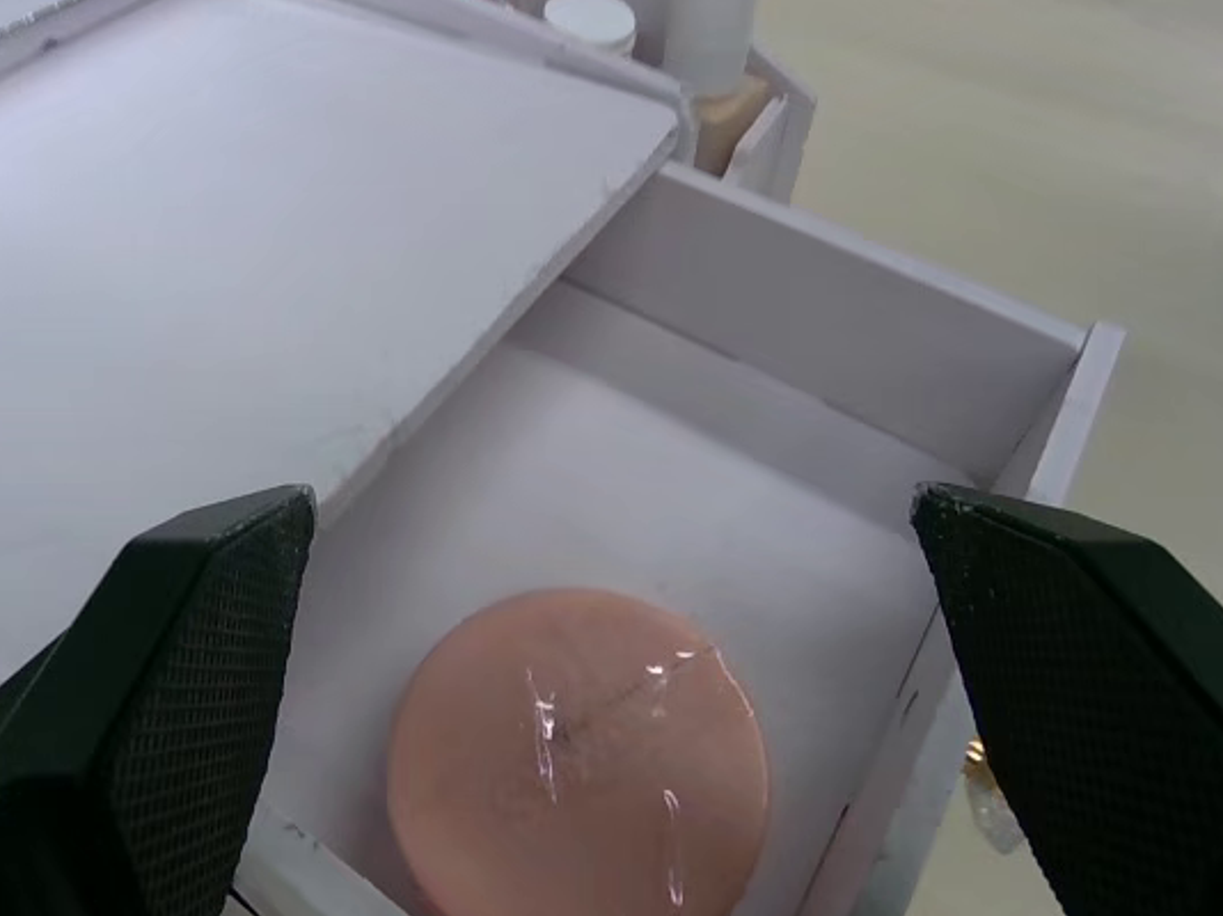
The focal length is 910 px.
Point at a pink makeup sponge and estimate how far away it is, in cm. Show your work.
Position in the image: (580, 768)
Edge pixels: (388, 780), (768, 780)
Span in pixels = 768 - 388 = 380 px
Physical span ≈ 5.1 cm
Depth = focal length * physical span / span in pixels = 910 * 5.1 / 380 = 12.2 cm
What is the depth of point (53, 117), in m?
0.171
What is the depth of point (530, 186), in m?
0.157
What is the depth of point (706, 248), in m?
0.181
